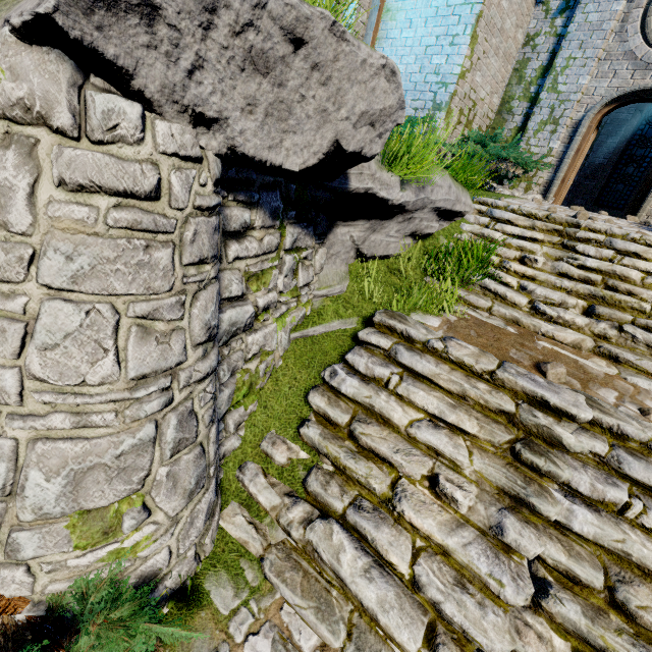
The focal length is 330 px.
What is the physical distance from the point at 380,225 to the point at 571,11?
9.28 m

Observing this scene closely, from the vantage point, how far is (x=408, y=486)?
3.20 meters

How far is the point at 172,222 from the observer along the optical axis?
2.00 m

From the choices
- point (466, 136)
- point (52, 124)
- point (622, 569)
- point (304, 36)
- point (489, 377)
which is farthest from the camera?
point (466, 136)

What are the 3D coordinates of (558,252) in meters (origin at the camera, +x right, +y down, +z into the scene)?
(4.20, -1.33, 5.88)

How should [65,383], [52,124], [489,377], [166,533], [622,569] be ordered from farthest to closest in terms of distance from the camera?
[489,377] → [622,569] → [166,533] → [65,383] → [52,124]

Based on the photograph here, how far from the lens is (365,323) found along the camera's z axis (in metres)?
4.91

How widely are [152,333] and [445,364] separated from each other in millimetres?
3278

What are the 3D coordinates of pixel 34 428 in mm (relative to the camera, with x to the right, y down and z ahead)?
(-1610, 565, 1798)

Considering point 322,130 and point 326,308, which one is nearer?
point 322,130

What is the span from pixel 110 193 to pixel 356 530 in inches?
125

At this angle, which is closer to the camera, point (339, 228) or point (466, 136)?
point (339, 228)

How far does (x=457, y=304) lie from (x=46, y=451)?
5194mm

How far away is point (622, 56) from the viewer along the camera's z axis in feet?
26.1

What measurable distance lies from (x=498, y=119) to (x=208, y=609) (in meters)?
12.8

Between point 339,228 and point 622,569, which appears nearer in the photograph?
point 622,569

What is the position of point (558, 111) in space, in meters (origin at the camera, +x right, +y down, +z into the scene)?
(6.30, -5.81, 8.83)

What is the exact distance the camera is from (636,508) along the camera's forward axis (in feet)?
9.46

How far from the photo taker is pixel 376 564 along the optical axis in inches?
110

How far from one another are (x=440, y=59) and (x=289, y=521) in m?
10.2

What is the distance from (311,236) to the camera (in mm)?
4273

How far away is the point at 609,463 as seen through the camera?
316cm

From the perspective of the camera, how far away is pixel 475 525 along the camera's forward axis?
2990 millimetres
